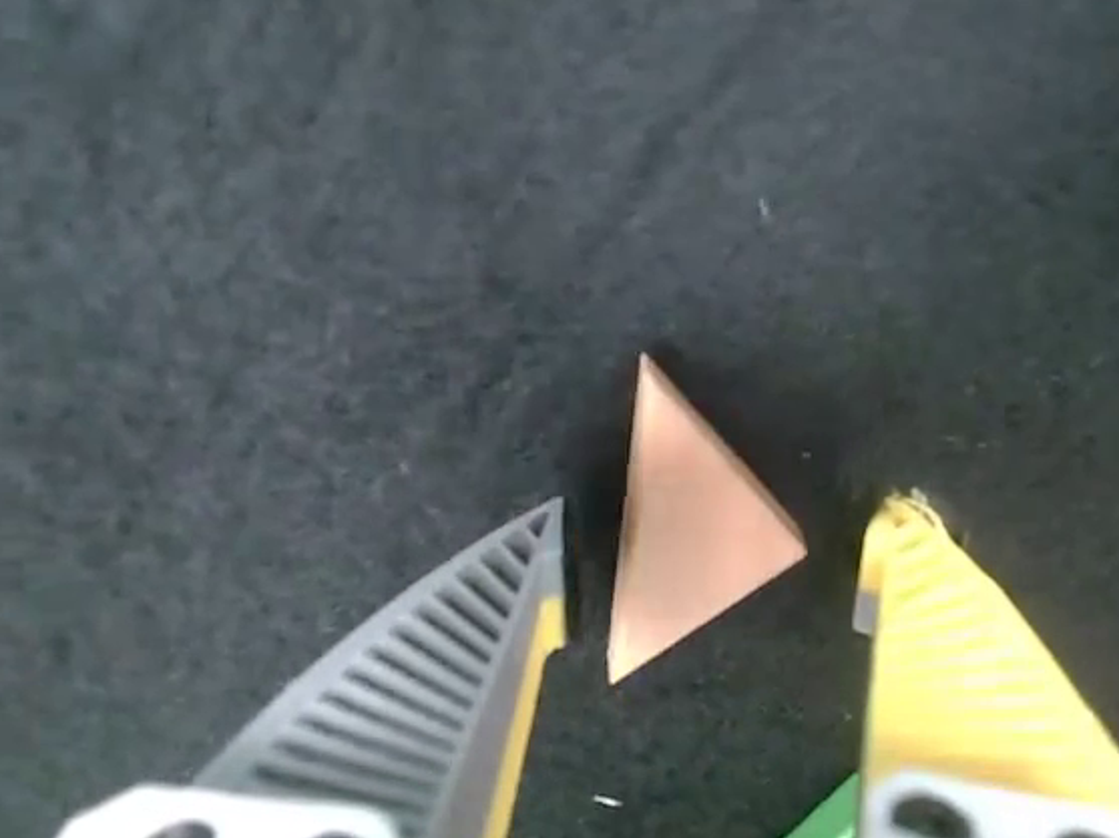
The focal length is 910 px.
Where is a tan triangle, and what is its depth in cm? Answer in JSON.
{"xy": [684, 523], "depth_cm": 11.9}
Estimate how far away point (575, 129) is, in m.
0.11
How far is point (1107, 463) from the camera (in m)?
0.12
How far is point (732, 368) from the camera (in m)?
0.12
